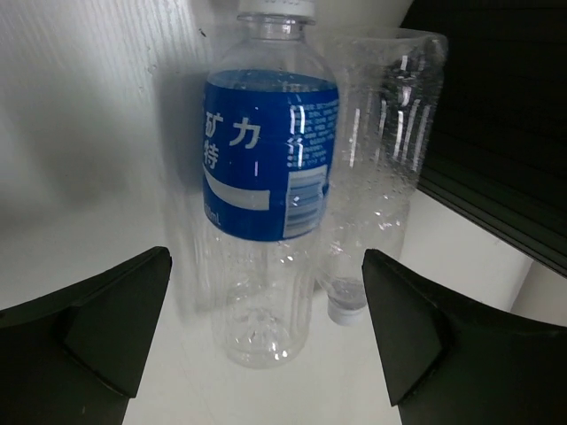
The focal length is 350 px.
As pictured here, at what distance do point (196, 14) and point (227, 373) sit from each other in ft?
0.857

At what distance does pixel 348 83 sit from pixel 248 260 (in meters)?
0.104

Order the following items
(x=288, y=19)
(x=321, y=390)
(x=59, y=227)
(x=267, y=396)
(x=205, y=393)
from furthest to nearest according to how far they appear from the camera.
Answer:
(x=321, y=390), (x=267, y=396), (x=205, y=393), (x=59, y=227), (x=288, y=19)

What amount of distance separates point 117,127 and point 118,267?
7.4cm

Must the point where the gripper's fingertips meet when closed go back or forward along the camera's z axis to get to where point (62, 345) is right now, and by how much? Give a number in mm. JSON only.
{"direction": "back", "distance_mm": 73}

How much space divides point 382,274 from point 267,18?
0.107m

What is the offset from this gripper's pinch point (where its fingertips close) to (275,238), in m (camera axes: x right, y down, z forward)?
(0.005, -0.006, 0.014)

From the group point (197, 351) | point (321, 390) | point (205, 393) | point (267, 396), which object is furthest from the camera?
point (321, 390)

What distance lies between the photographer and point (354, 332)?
37.9 centimetres

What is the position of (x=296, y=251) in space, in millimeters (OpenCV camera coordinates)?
(10, 19, 187)

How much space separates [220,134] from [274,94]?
0.094 ft

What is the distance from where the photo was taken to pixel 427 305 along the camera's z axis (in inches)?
3.36

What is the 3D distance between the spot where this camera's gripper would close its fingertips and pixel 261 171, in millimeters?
36

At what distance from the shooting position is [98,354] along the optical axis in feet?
0.304

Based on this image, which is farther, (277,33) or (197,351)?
(197,351)

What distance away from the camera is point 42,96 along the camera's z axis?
138 mm

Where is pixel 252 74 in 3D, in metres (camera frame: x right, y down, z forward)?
(-0.010, -0.058, 0.143)

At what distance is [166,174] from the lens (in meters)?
0.181

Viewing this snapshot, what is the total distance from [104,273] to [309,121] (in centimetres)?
9.4

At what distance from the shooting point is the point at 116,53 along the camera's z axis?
144 mm

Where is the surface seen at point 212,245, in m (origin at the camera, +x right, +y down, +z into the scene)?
(-0.041, 0.019, 0.219)

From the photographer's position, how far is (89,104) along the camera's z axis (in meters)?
0.148

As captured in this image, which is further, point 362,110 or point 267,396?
point 267,396

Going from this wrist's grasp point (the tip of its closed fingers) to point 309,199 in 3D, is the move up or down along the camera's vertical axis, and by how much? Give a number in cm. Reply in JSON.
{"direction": "up", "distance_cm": 2.4}

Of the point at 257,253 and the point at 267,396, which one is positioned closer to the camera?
the point at 257,253

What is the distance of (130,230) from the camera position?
0.607ft

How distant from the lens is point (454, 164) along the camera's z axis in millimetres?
203
